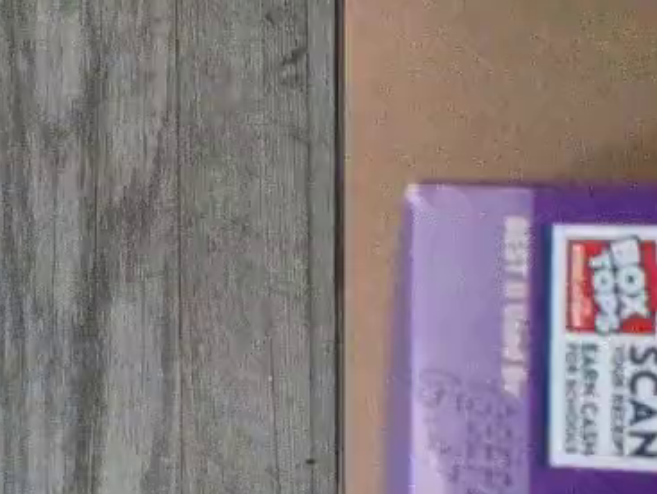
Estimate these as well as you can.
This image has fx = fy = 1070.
Determine whether the spot at pixel [136, 392] or the spot at pixel [613, 93] is closer to the camera. Of the spot at pixel [136, 392] and the spot at pixel [613, 93], nearest the camera position is the spot at pixel [613, 93].
From the camera's point of view, which is nearer: the spot at pixel [351, 144] or the spot at pixel [20, 22]? Depth-wise, of the spot at pixel [351, 144] and the spot at pixel [20, 22], the nearer is the spot at pixel [351, 144].
Say whether the spot at pixel [192, 408] sits closer to the lens than the spot at pixel [571, 285] does. Yes or no? no
